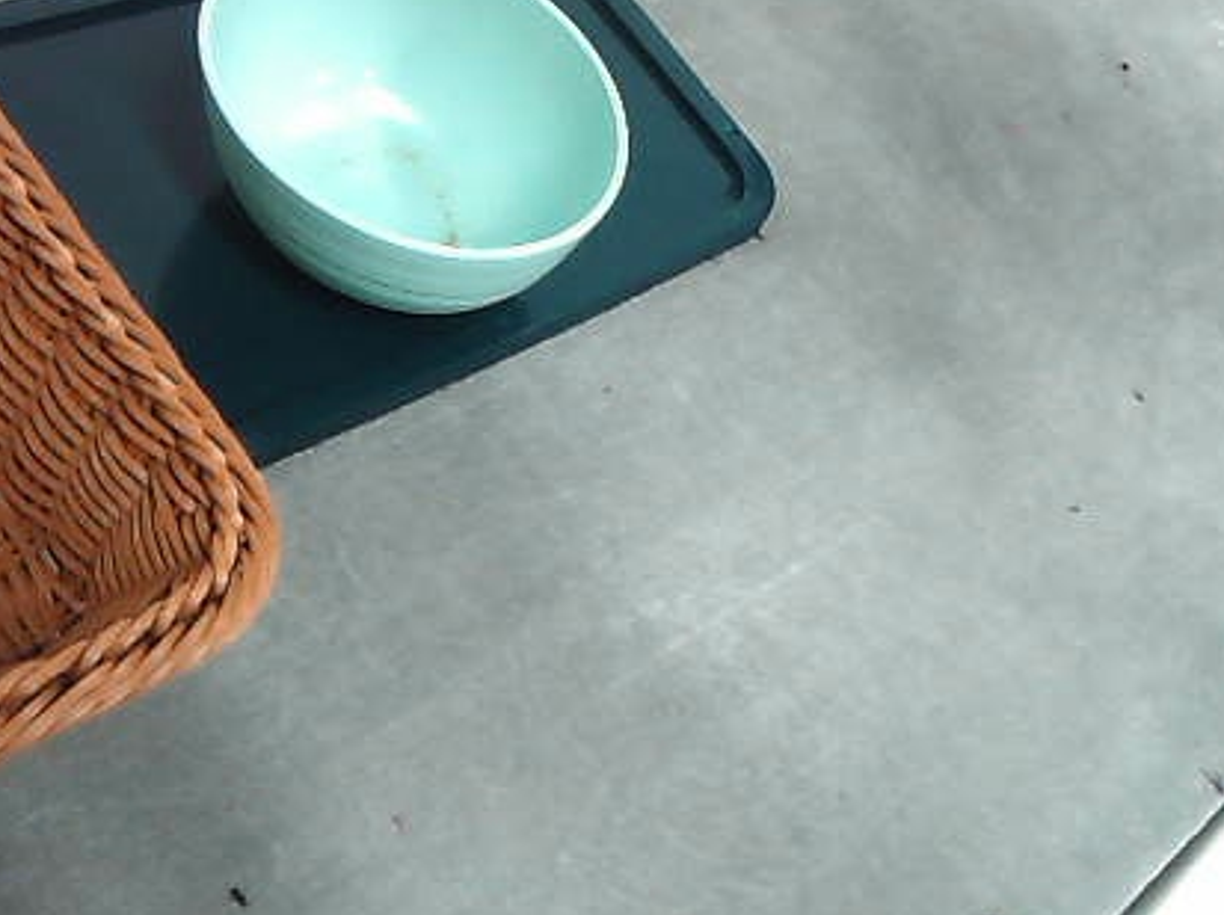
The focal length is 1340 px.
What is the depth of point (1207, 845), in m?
0.443
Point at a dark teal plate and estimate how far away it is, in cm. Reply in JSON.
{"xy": [90, 66], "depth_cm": 40.7}
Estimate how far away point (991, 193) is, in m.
0.549
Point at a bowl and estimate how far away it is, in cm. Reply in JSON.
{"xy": [419, 125], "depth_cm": 43.6}
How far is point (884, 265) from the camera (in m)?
0.506
